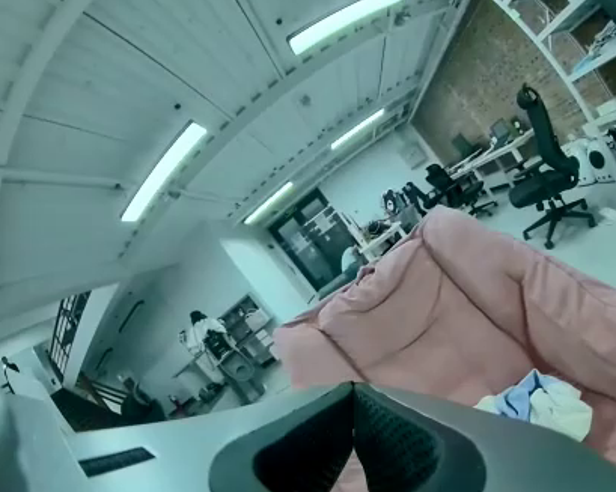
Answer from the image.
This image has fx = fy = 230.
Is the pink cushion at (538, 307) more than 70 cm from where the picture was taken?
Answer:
Nope.
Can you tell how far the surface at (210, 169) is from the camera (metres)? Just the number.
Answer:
3.109
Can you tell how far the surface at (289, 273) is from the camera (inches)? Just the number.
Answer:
198.8
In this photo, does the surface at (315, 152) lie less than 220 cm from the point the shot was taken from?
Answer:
Nope.
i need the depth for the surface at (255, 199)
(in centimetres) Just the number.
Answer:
460.5
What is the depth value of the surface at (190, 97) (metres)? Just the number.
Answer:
1.906
